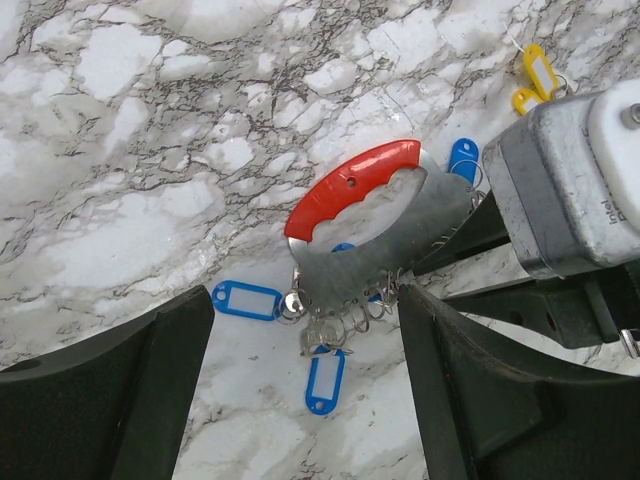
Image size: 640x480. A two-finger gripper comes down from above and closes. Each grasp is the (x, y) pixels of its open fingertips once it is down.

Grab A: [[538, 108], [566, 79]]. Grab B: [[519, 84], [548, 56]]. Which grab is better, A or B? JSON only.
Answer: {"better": "B", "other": "slips"}

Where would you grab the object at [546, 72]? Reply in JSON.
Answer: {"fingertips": [[519, 90], [550, 55]]}

